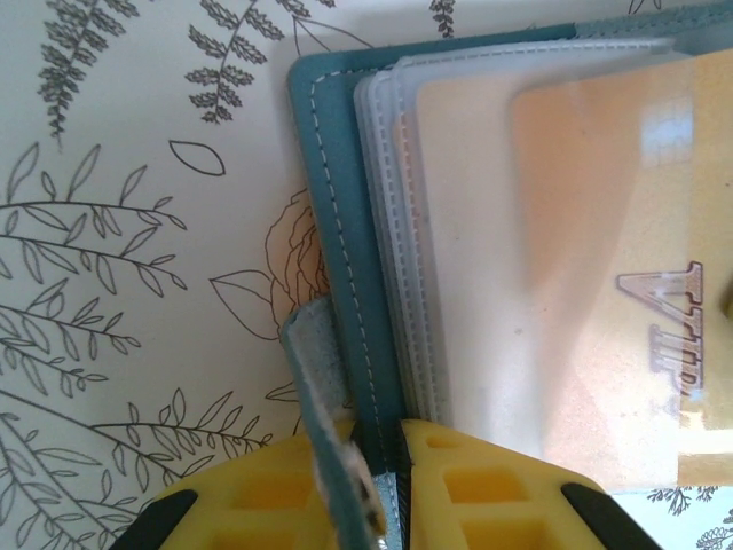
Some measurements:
Prompt: If the photo is trimmed a little at a time from the bottom, which of the gold credit card marked VIP @ 607,287 or the closing strap @ 312,390 gets cut off first?
Response: the closing strap

Prompt: If something is placed just right of the gold credit card marked VIP @ 607,287 in the picture, is it on the side of the gold credit card marked VIP @ 607,287 that faces the closing strap @ 312,390?
Response: no

Prompt: If this photo were mirrored left-to-right, would the closing strap @ 312,390 then appear to the right of the gold credit card marked VIP @ 607,287?
Response: yes

